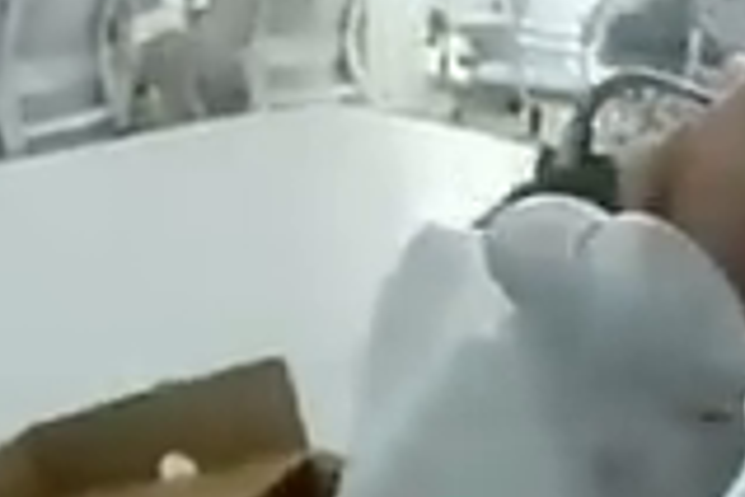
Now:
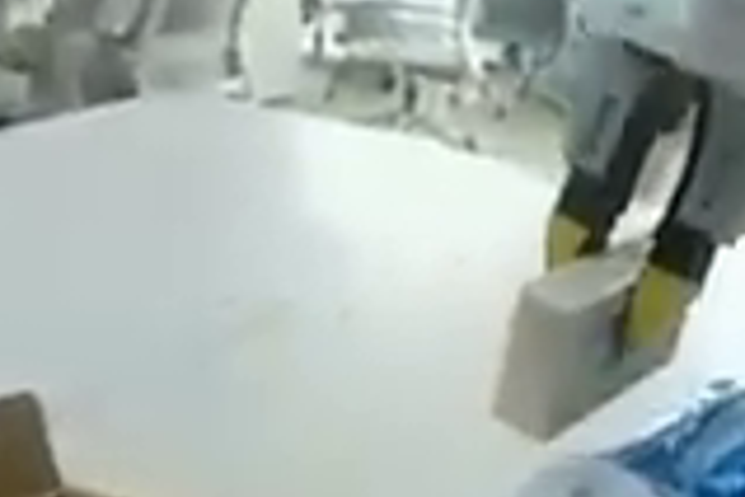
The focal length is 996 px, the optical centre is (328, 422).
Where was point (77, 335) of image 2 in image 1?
[241, 325]
